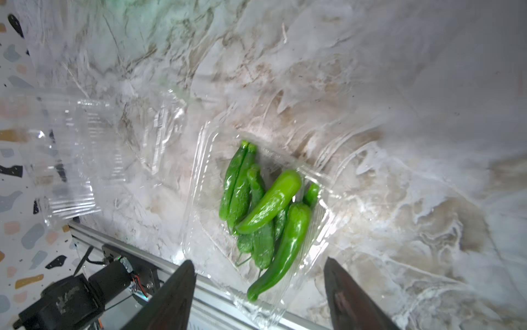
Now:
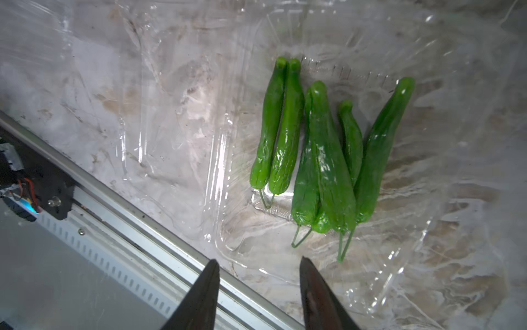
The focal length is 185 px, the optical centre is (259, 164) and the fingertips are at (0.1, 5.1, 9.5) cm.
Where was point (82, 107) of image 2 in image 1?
[144, 218]
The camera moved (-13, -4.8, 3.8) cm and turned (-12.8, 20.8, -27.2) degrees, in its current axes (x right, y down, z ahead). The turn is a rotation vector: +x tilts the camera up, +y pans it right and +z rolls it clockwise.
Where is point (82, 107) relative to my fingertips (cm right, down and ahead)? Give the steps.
In image 1: (144, 218)
Lens distortion: small
With the camera's turn undone = (144, 218) rotated by (12.8, -20.8, 27.2) degrees = (12, 88)
Parallax in x = 12 − 82 = -70 px
Pixels from centre = 12 − 259 = -247 px
Depth = (focal length × move right − pixels from centre × move ahead) ÷ parallax = (185 × (-13) − (-247) × 3.8) ÷ (-70) = (-2405 − (-938.6)) ÷ (-70) = -1466.4 ÷ (-70) = 20.9 cm
Right of the camera ≈ -20.1 cm
Down from the camera ≈ -5.9 cm
Offset = (right, down, depth) − fingertips = (-20.1, -5.9, 20.9) − (0.1, 5.1, 9.5) = (-20.2, -11.0, 11.4) cm
Between the fingers? no
